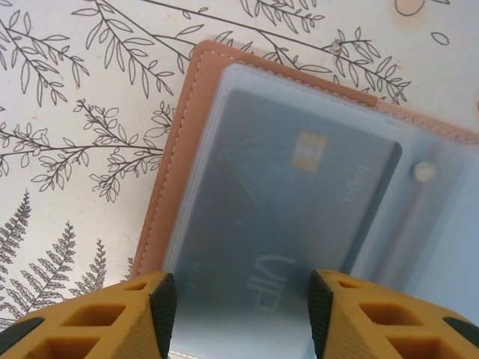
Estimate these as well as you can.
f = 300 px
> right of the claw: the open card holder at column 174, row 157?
No.
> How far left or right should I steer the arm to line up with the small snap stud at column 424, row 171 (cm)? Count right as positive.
5.5
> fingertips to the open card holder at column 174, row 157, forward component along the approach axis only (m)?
0.022
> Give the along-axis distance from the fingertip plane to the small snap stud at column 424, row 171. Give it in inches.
0.5
